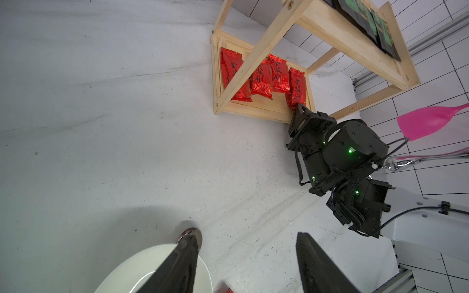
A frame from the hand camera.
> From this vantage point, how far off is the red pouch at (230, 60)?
320 mm
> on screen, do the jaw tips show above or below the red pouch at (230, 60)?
Below
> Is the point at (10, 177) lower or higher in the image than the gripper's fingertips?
Higher
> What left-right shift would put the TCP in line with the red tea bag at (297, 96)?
Right: 134 mm
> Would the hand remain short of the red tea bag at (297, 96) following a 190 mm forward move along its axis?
Yes
